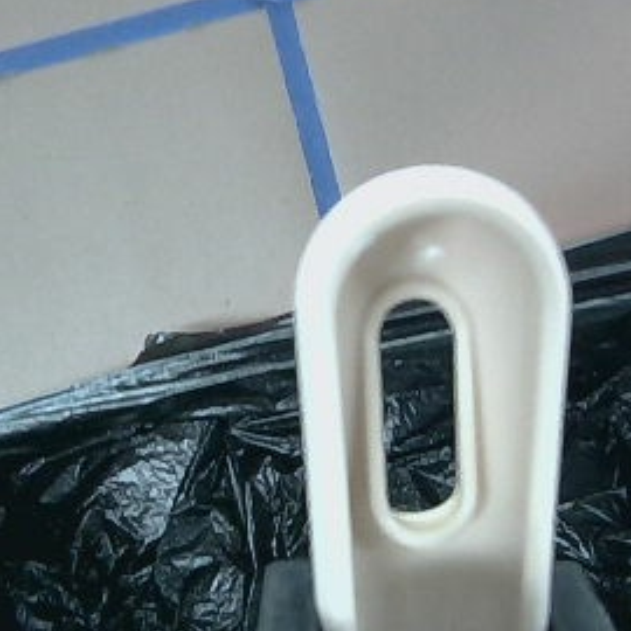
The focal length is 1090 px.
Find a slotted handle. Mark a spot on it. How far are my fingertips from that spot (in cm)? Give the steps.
Where the fingertips would meet: pixel (427, 613), depth ≈ 15.9 cm
Slotted handle: pixel (433, 597), depth ≈ 15.2 cm
Forward = object depth - fingertip depth = 15.2 - 15.9 = -0.7 cm
Right of the fingertips ≈ 0.0 cm
Down from the fingertips ≈ -0.4 cm
Total distance = sqrt(forward^2 + right^2 + down^2) = sqrt((-0.7)^2 + 0.0^2 + (-0.4)^2) = 0.8 cm
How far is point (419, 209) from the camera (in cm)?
12.5
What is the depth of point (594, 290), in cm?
36.2
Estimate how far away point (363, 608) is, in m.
0.155
